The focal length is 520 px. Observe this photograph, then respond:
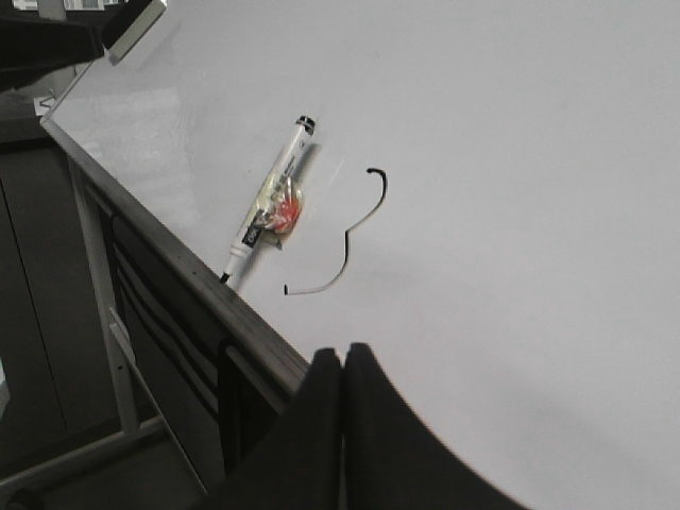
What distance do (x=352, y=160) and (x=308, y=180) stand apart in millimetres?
40

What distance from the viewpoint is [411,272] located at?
296 mm

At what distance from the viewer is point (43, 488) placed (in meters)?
1.170

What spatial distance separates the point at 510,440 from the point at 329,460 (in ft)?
0.586

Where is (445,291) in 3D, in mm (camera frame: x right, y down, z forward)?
(54, 25, 277)

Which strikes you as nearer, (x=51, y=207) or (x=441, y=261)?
(x=441, y=261)

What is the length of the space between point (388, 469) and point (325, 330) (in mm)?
247

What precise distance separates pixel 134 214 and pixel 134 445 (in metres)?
0.930

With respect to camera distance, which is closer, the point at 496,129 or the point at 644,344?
the point at 644,344

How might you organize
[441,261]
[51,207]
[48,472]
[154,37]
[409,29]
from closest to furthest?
[441,261]
[409,29]
[154,37]
[51,207]
[48,472]

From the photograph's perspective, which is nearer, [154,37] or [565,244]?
[565,244]

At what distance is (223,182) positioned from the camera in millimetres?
465

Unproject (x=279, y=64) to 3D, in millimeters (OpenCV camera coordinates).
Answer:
(-62, -173, 502)

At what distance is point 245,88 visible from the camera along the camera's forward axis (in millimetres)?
521

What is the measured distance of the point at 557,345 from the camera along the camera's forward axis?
9.08 inches

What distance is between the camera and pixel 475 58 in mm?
344

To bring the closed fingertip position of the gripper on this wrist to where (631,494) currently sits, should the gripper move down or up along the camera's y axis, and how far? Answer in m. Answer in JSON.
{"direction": "down", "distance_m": 0.059}

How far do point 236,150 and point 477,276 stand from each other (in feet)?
0.935

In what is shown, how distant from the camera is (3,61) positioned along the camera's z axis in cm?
32.7

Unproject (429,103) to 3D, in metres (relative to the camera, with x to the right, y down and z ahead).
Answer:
(0.057, -0.094, 0.350)

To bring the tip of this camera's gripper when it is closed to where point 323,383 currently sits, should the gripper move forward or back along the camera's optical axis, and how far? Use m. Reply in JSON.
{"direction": "back", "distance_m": 0.024}

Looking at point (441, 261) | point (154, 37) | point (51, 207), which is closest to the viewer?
point (441, 261)

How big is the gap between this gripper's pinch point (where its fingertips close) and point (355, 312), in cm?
19.0

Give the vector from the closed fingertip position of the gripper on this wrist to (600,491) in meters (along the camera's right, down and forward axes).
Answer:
(0.095, 0.061, 0.079)

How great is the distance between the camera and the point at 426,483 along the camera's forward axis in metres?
0.065

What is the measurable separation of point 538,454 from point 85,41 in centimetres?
35.5

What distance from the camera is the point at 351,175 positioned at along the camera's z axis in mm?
365
